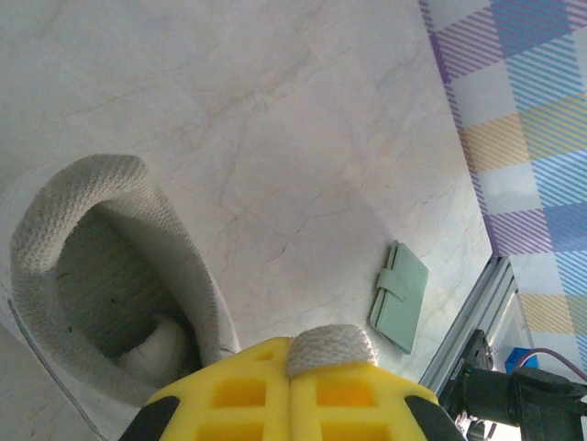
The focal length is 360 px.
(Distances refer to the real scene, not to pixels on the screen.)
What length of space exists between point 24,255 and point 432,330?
18.27 inches

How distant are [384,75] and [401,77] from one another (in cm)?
4.5

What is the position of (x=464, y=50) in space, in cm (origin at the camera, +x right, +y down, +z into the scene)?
(30.2, -29.2, 61.0)

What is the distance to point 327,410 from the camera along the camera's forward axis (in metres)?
0.061

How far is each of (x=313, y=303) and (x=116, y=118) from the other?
0.215 m

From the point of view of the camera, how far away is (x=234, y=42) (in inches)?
11.78

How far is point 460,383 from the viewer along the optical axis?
47.2 cm

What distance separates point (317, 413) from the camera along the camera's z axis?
5.9 cm

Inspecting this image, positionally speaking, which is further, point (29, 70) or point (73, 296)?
point (29, 70)

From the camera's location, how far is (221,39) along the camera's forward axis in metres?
0.290

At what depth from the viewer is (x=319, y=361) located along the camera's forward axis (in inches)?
2.83

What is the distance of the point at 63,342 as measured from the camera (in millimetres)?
122

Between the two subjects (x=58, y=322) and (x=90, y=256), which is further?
(x=90, y=256)

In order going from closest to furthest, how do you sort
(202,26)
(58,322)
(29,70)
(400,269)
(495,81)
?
1. (58,322)
2. (29,70)
3. (202,26)
4. (400,269)
5. (495,81)

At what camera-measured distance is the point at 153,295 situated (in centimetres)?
20.7

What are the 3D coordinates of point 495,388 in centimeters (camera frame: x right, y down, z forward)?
(26.1, 20.9, 44.8)

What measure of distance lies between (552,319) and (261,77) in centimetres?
72.7

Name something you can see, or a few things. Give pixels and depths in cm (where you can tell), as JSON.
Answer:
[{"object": "pale stone counter", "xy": [304, 138], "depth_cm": 34.3}, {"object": "flat white lace", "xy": [331, 346]}]
